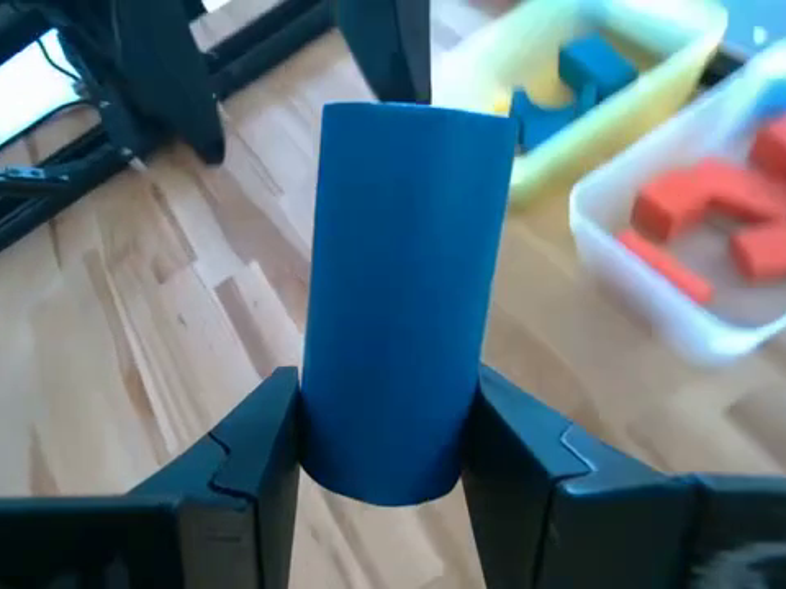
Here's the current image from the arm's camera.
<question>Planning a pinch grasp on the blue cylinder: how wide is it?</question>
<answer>0.029 meters</answer>
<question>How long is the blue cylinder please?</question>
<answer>0.063 meters</answer>
